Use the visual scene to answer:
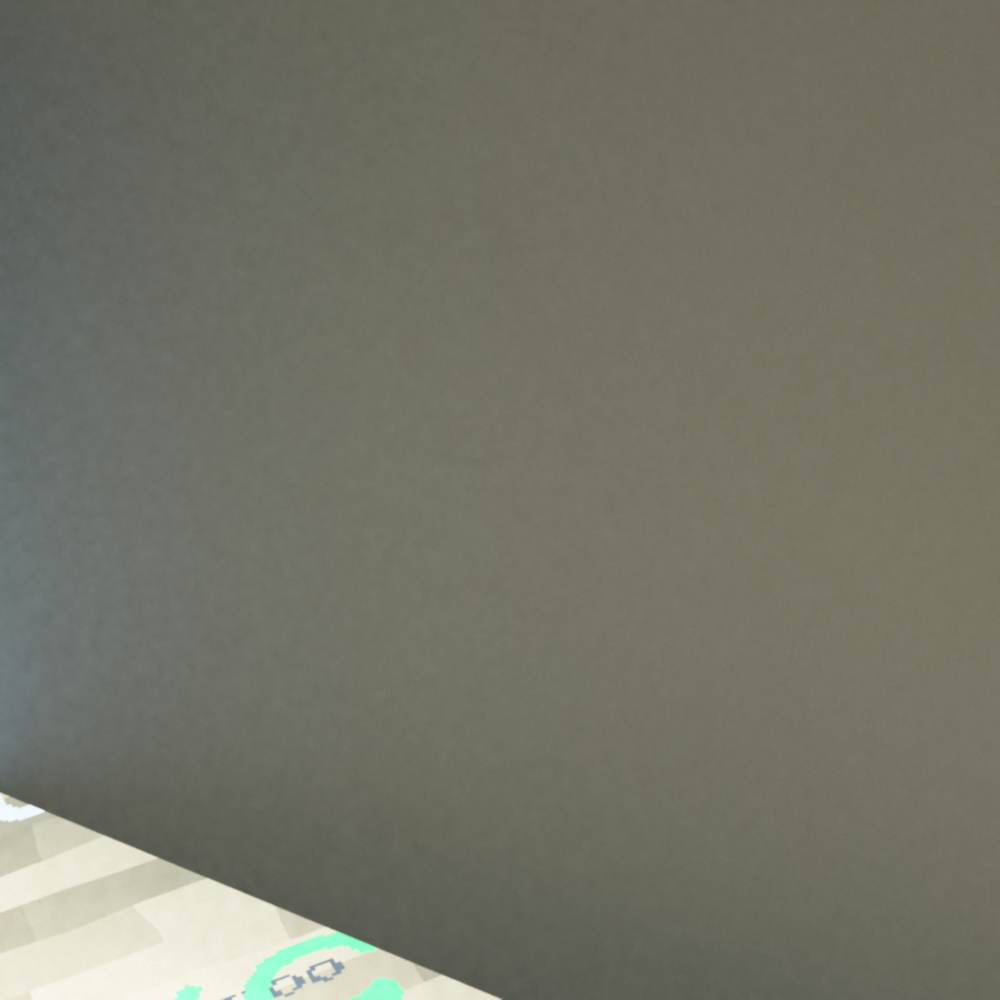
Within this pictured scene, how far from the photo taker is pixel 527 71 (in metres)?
0.327

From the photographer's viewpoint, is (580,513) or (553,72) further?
(580,513)

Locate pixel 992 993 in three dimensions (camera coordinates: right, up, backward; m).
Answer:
(0.056, -0.056, -0.341)

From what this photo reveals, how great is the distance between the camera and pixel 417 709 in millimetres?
396

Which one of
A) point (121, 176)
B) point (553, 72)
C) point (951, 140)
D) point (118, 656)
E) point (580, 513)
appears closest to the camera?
point (951, 140)

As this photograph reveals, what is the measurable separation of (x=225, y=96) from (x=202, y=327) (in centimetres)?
3.7

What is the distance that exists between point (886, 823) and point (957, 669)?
1.06 inches

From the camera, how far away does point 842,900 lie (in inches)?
13.87

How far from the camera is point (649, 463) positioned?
34.2 cm

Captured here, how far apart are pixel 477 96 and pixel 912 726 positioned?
8.5 centimetres

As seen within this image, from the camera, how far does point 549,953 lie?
0.399 meters

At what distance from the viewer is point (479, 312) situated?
35.1 centimetres

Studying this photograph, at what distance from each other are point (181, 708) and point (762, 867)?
0.111 metres

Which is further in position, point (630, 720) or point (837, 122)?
point (630, 720)

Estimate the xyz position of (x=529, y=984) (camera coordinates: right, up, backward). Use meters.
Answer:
(0.004, -0.065, -0.406)

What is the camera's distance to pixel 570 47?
1.054 ft

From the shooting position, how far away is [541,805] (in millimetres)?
386

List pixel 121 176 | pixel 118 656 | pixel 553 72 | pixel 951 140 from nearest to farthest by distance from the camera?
pixel 951 140
pixel 553 72
pixel 121 176
pixel 118 656

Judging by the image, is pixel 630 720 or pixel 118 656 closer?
pixel 630 720

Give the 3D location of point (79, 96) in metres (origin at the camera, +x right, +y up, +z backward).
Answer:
(-0.054, 0.052, -0.388)

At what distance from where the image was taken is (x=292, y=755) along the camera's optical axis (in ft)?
1.385

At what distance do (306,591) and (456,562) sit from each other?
0.033m
